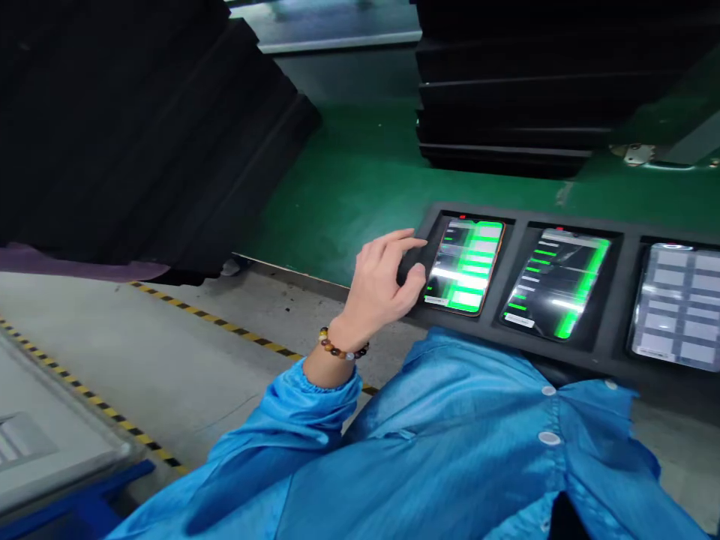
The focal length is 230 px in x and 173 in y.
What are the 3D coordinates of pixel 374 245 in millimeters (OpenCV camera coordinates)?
(18, -38, 276)

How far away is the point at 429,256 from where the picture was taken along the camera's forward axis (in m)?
0.315

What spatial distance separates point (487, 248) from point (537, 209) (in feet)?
0.346

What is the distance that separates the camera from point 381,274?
0.829 ft

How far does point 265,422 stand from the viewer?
29.9 centimetres

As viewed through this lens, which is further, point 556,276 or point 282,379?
point 282,379

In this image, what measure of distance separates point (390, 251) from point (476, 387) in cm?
31.4

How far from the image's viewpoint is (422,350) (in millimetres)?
462

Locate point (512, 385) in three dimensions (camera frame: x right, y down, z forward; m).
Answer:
(0.230, 0.234, 0.317)

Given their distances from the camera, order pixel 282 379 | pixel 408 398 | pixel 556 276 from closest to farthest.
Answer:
pixel 556 276 → pixel 282 379 → pixel 408 398

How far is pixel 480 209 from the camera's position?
301mm

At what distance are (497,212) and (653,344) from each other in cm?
25.7

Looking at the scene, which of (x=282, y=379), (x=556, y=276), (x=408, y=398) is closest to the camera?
(x=556, y=276)

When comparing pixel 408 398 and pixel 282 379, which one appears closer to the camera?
pixel 282 379

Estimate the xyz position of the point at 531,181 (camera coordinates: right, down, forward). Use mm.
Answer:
(258, -179, 306)

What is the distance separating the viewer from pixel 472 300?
26.9cm

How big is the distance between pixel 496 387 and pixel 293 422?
280 mm

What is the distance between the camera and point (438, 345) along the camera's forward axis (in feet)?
1.477

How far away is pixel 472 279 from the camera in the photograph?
273 millimetres

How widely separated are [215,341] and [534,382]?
69.47 inches

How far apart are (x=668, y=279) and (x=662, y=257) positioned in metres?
0.034

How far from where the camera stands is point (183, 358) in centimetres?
176.6
